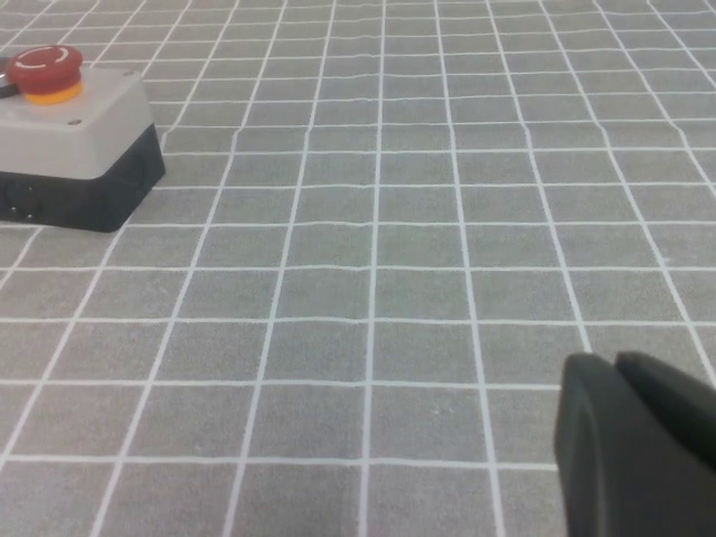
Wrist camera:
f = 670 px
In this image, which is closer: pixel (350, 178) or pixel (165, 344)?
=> Pixel (165, 344).
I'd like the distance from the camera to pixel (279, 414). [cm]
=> ~28.2 cm.
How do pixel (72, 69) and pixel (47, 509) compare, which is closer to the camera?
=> Pixel (47, 509).
